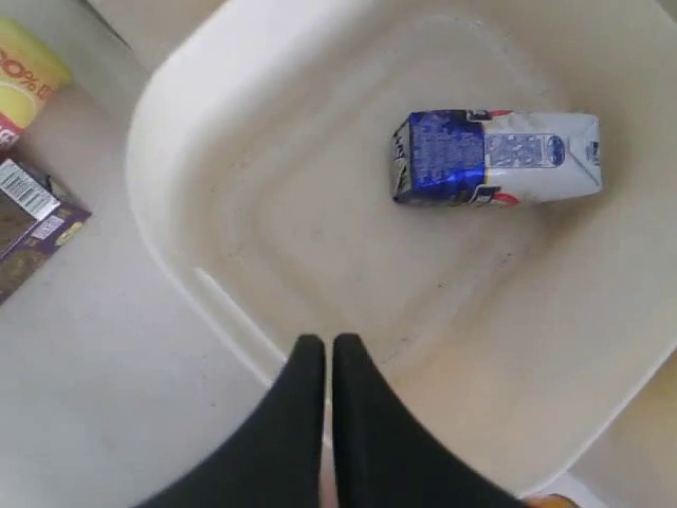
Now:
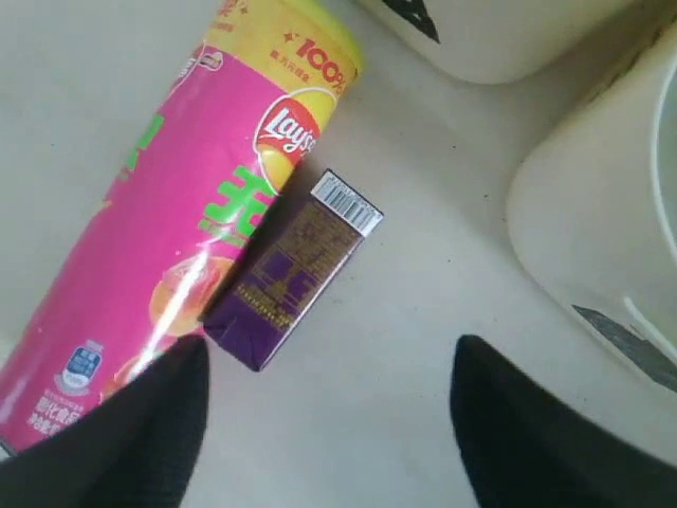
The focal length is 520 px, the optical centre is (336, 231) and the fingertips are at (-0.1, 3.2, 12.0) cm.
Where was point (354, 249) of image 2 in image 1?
[30, 230]
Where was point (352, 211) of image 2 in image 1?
[27, 196]
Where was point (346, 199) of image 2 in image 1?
[22, 185]
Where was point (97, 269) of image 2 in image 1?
out of view
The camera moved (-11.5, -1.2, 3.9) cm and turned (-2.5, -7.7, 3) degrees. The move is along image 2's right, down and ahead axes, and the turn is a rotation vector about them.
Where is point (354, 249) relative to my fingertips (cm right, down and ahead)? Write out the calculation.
Same point in image 1: (30, 230)
Lens distortion: small
With the camera's turn undone = (30, 230) rotated by (2.5, 7.7, -3) degrees = (117, 221)
Shift in x = 117 - 354 = -237 px
Pixels from centre = 117 - 336 = -219 px
Depth = (focal length * move right - pixels from centre * move ahead) / shift = (520 * (-11.5) - (-219) * 3.9) / (-237) = (-5980 - (-854.1)) / (-237) = -5125.9 / (-237) = 21.6 cm
Right of the camera = (x - centre x) * depth / focal length = (354 - 336) * 21.6 / 520 = 0.7 cm
Down from the camera = (y - centre y) * depth / focal length = (249 - 231) * 21.6 / 520 = 0.7 cm
From the fingertips = (right, down, depth) - fingertips = (0.7, 0.7, 21.6) - (-0.1, 3.2, 12.0) = (0.8, -2.5, 9.6) cm
Between the fingers? no
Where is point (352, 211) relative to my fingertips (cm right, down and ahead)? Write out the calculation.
Same point in image 1: (27, 196)
Lens distortion: small
With the camera's turn undone = (27, 196) rotated by (2.5, 7.7, -3) degrees = (112, 190)
Shift in x = 112 - 352 = -240 px
Pixels from centre = 112 - 336 = -224 px
Depth = (focal length * move right - pixels from centre * move ahead) / shift = (520 * (-11.5) - (-224) * 3.9) / (-240) = (-5980 - (-873.6)) / (-240) = -5106.4 / (-240) = 21.3 cm
Right of the camera = (x - centre x) * depth / focal length = (352 - 336) * 21.3 / 520 = 0.7 cm
Down from the camera = (y - centre y) * depth / focal length = (211 - 231) * 21.3 / 520 = -0.8 cm
From the fingertips = (right, down, depth) - fingertips = (0.7, -0.8, 21.3) - (-0.1, 3.2, 12.0) = (0.8, -4.0, 9.3) cm
Between the fingers? no
